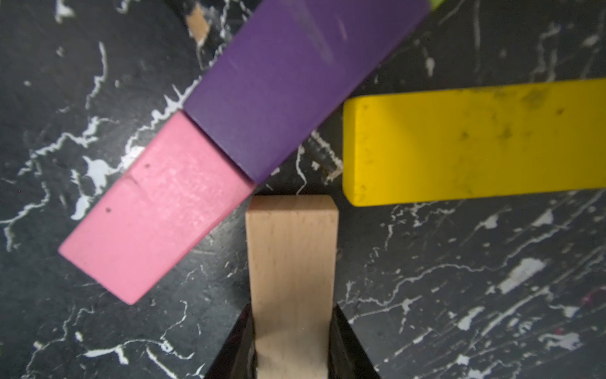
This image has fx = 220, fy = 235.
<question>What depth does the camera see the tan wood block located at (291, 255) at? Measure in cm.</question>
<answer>Depth: 6.9 cm.</answer>
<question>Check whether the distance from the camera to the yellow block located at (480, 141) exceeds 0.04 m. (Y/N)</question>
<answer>Y</answer>
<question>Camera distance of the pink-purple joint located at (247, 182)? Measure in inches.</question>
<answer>2.4 in, roughly.</answer>
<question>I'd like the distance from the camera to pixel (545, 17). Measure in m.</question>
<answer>Depth: 0.068 m.</answer>
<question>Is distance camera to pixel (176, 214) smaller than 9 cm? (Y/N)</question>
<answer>Y</answer>
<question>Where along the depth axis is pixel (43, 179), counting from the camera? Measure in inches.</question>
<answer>Maybe 2.8 in.</answer>
